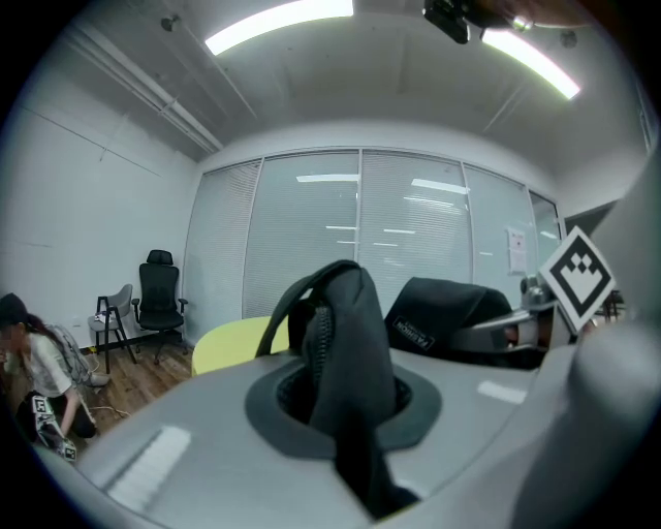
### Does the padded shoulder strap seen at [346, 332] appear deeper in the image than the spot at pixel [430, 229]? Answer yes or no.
No

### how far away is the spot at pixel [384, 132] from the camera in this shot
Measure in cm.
140.2 cm

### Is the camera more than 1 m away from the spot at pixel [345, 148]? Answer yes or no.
Yes

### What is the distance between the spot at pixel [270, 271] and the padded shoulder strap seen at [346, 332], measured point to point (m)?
1.488 m

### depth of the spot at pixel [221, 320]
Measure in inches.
57.6 in

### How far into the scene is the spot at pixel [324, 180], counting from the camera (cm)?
144.9 cm

